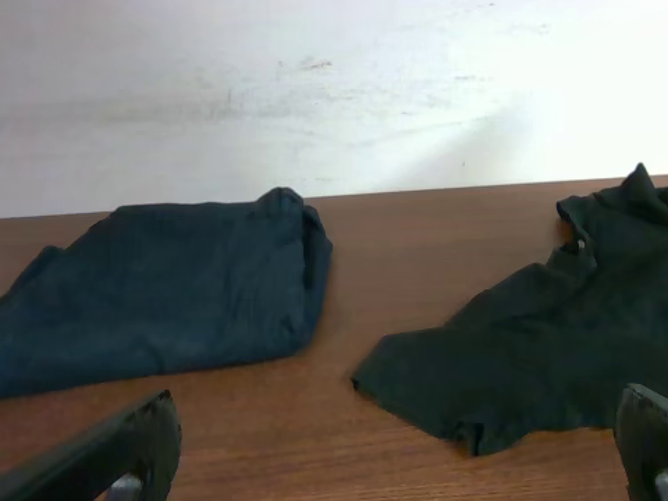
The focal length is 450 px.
the black fabric at pixel column 184, row 290 distance along gripper axis: 248 mm.
L/R offset to the black fabric at pixel column 184, row 290: 178 mm to the left.
